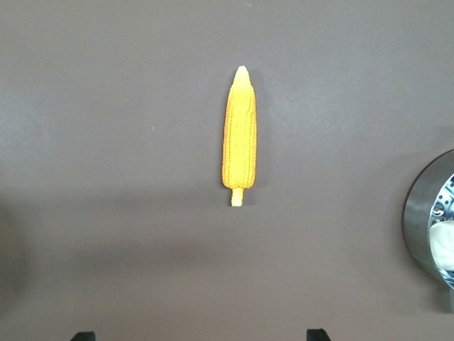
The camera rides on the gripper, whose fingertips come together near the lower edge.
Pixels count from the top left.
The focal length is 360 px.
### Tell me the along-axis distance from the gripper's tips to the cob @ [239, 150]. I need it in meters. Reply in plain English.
Along the gripper's pointing direction, the cob @ [239, 150] lies ahead of the fingertips by 0.377 metres.

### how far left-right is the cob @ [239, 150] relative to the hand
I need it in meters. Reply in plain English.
Centering the tool tip on the cob @ [239, 150] calls for a sideways translation of 0.033 metres to the right.

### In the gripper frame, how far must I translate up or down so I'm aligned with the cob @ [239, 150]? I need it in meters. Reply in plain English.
In the end effector's frame, the cob @ [239, 150]'s up/down displacement from the approach line is 0.097 metres up.

